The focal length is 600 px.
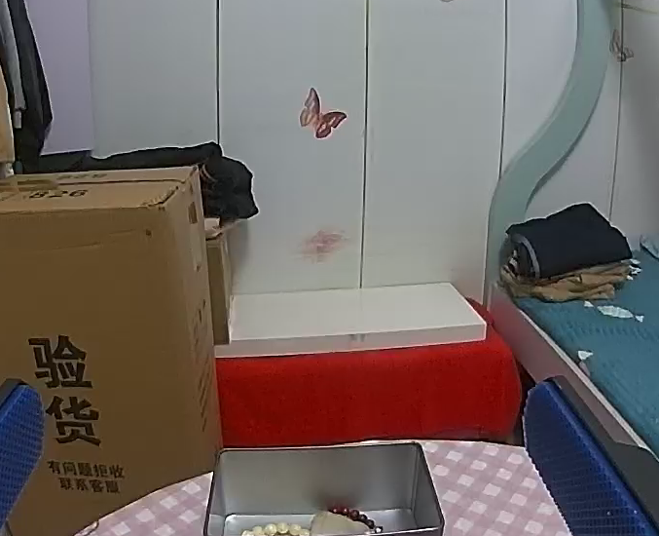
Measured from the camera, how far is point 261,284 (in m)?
1.745

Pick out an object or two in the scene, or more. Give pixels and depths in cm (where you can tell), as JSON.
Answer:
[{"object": "white board", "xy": [354, 318], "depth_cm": 157.8}, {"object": "white bead string", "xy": [273, 529]}, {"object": "dark red bead bracelet", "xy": [357, 516]}, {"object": "tall cardboard box", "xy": [83, 342], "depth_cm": 95.8}]

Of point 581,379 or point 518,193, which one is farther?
point 518,193

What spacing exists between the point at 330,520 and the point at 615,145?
166.6 centimetres

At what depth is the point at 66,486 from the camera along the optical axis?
1.056 meters

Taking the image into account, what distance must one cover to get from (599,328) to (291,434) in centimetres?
80.2

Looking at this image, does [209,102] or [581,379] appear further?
[209,102]

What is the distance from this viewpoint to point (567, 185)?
5.682 ft

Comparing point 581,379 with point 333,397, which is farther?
point 333,397

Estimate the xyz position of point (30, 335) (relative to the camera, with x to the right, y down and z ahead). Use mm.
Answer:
(-511, 125, 945)

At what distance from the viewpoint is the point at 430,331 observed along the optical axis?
1.501 meters

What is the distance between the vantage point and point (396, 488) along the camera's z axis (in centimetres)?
44.4

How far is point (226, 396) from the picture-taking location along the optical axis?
141.1 cm

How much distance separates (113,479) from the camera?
1059mm

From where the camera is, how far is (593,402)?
3.824 ft

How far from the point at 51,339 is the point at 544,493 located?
32.42 inches

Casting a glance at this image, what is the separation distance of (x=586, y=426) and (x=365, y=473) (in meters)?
0.365

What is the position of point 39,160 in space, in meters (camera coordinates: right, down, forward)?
(-0.762, -0.274, 1.437)
